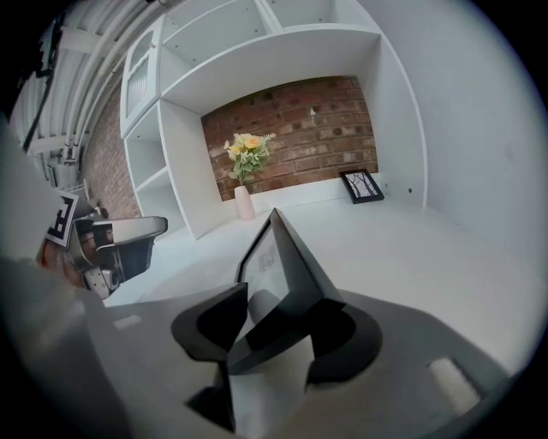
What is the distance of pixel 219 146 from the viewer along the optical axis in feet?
1.84

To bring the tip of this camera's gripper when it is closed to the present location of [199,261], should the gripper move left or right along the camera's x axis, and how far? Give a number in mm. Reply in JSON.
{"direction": "left", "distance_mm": 162}

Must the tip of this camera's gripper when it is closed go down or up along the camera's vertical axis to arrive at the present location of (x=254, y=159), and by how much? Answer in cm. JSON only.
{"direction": "up", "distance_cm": 22.7}

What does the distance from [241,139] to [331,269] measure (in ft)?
1.37

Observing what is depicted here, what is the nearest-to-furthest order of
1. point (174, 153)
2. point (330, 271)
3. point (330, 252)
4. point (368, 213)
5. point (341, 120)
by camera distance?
point (330, 271), point (330, 252), point (368, 213), point (174, 153), point (341, 120)

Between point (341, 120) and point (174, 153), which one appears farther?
point (341, 120)

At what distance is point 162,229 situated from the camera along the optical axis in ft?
0.50

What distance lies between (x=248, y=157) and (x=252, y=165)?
3.0 centimetres

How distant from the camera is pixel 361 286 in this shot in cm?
12.6

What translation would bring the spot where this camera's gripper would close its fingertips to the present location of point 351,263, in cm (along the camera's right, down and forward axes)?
(11.9, 1.3, 5.9)

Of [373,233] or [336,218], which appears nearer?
[373,233]

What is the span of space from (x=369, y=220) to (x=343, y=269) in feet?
0.56

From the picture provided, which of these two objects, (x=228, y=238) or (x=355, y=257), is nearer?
(x=355, y=257)

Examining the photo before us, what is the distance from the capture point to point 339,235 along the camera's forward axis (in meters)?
0.24

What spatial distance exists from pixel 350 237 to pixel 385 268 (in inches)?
3.66

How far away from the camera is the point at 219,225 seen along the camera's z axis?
0.48 m

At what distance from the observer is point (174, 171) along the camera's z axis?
325mm

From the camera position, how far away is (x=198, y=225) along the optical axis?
0.40m

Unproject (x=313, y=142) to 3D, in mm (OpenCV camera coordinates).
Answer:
(172, -326, 499)

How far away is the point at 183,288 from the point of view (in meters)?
0.19

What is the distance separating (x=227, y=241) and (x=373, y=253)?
1.072 feet

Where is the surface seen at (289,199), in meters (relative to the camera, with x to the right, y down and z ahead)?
(0.063, -0.075, 0.509)

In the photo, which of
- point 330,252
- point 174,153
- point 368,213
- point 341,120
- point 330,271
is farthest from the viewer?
point 341,120

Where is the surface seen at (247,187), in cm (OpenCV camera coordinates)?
(-12.7, -15.1, 61.4)

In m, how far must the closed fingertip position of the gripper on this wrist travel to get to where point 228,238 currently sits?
0.27

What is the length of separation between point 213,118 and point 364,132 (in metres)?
0.71

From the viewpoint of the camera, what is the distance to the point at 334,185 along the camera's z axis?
1.510 ft
